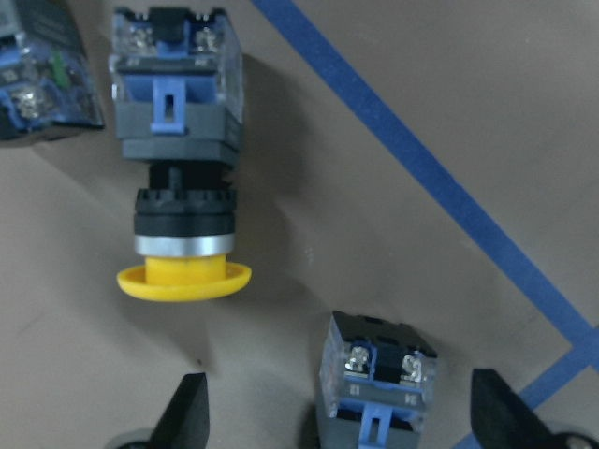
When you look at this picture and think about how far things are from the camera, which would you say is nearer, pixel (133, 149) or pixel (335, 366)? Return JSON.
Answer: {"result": "pixel (133, 149)"}
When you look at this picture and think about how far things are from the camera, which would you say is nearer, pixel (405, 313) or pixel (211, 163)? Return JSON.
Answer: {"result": "pixel (211, 163)"}
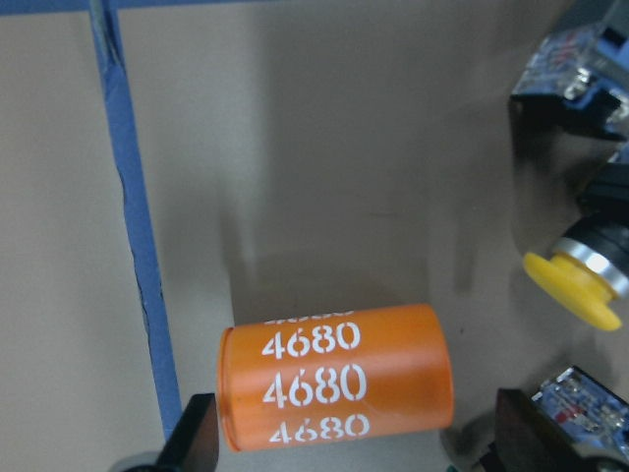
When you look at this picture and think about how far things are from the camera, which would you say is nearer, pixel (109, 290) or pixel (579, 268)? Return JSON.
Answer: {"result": "pixel (579, 268)"}
